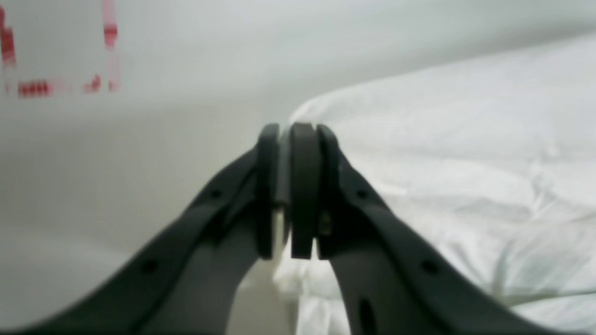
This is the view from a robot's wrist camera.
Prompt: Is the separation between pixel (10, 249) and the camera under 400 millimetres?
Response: yes

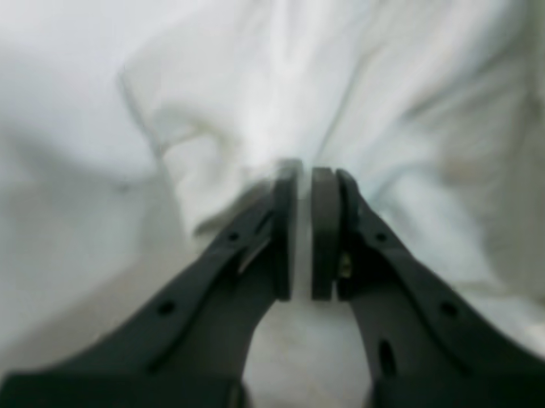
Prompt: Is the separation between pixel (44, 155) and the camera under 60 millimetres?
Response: no

